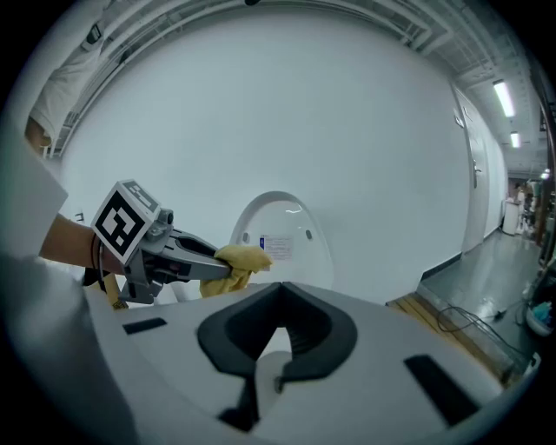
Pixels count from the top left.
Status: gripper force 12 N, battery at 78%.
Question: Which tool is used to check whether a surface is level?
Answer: A spirit level

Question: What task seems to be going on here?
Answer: Someone seems to be using a hand-held gripper with a yellow cloth to wipe a white toilet.

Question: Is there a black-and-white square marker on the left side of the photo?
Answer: Yes, there is a black-and-white square marker on the device at the left.

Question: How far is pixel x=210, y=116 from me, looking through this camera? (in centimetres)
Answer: 51

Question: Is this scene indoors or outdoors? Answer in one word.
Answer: Indoors

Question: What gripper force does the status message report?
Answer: The reported gripper force is 12 N.

